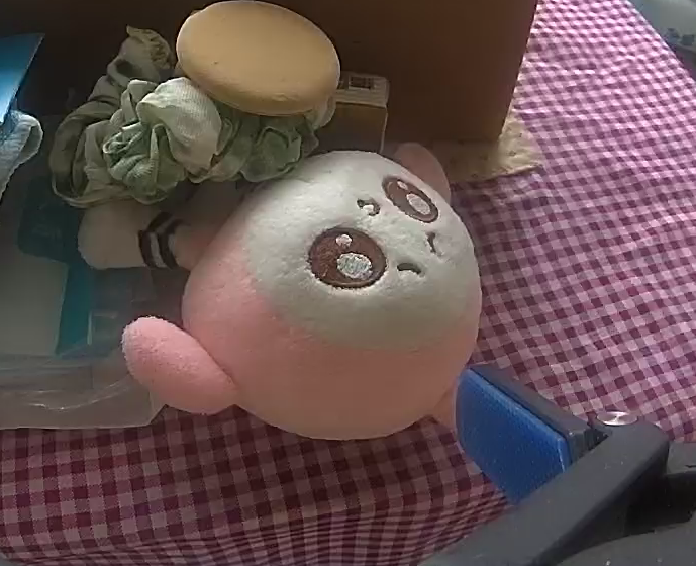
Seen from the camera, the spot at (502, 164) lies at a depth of 0.325 metres.
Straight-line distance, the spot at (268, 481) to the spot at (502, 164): 0.175 metres.
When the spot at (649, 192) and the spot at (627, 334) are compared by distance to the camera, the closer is the spot at (627, 334).
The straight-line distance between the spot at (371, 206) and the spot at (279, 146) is 0.033 metres.
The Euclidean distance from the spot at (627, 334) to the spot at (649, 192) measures 0.082 metres.
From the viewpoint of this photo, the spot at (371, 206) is 0.202 metres away.
